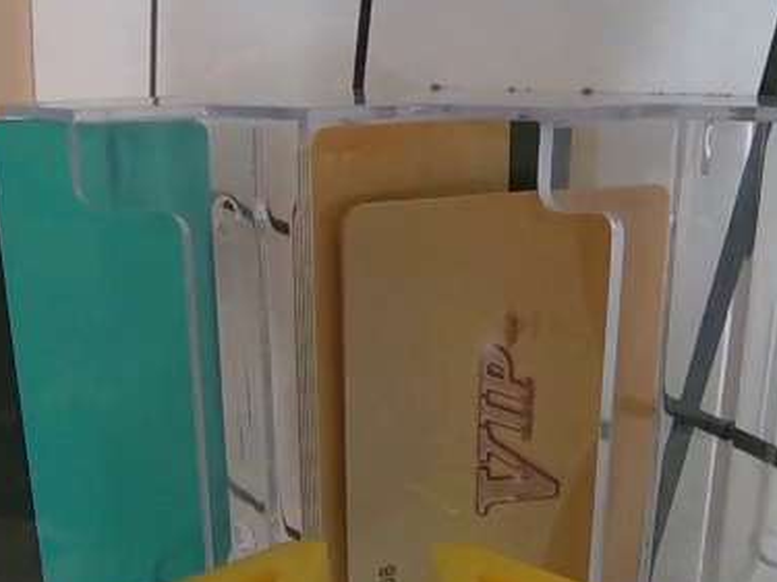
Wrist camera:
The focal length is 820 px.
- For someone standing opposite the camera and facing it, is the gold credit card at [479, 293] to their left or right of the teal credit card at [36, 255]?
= left
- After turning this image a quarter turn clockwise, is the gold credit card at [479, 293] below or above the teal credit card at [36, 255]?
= below
